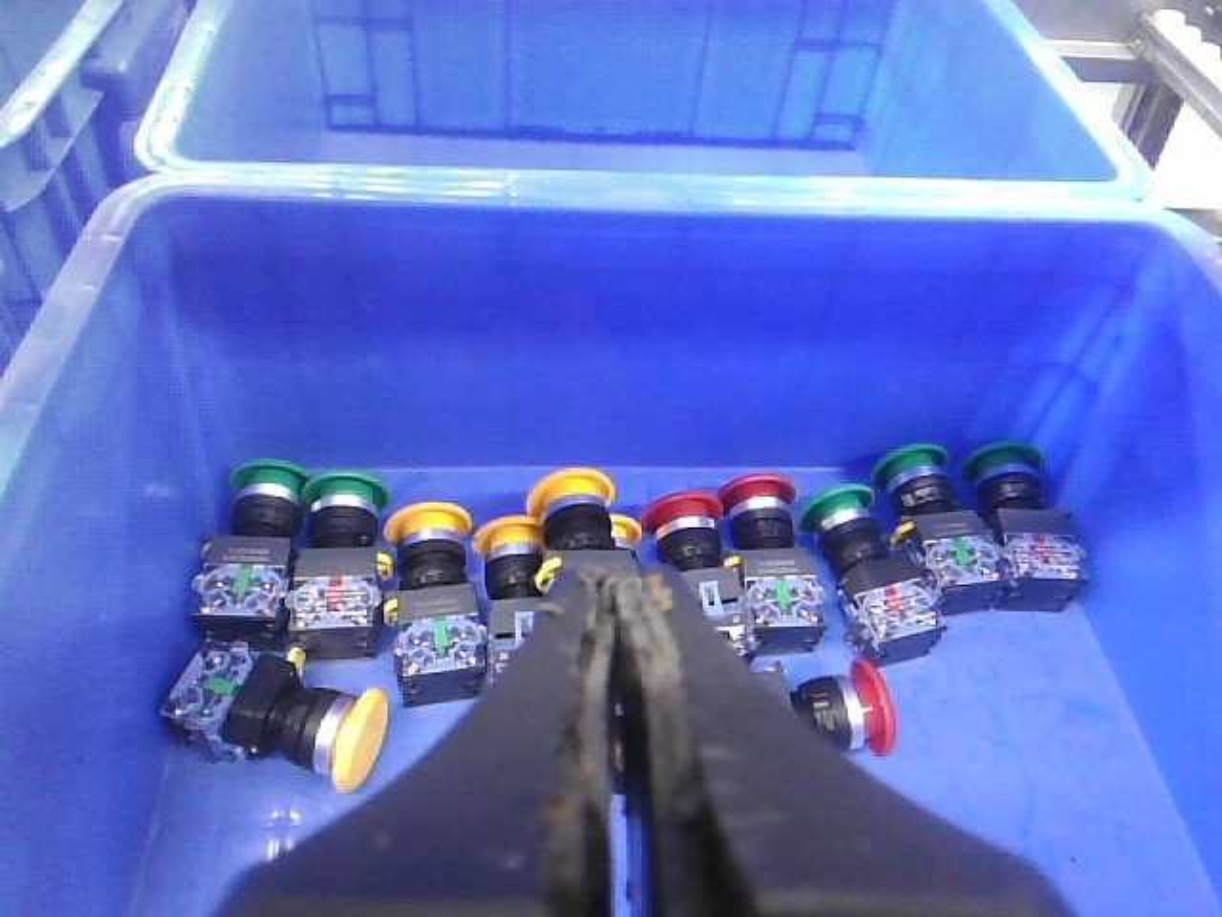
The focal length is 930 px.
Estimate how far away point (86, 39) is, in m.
0.42
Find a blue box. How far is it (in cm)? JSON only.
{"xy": [787, 96], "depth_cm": 68.4}
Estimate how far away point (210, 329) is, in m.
0.38
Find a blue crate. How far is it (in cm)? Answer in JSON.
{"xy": [83, 65], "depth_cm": 42.3}
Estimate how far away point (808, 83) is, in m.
0.68
